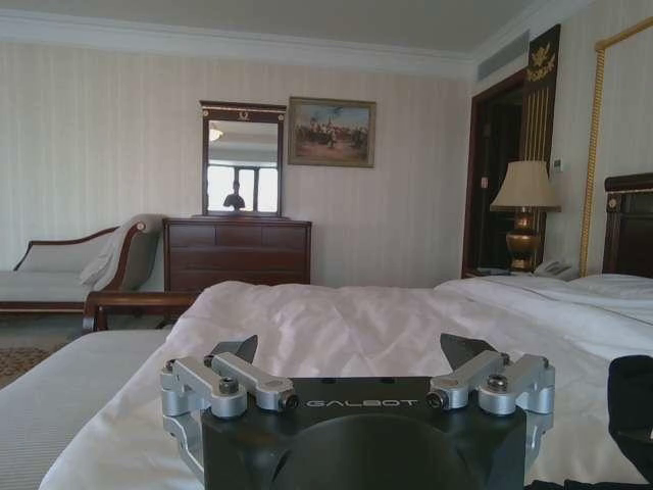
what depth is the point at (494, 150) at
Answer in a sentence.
Judging by eye, the point at (494, 150) is 12.3 feet from the camera.
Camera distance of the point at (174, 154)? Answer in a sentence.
From where the picture was taken, the point at (174, 154) is about 11.5 feet away.
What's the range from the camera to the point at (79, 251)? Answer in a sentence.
The distance between the camera and the point at (79, 251) comes out to 10.9 feet.
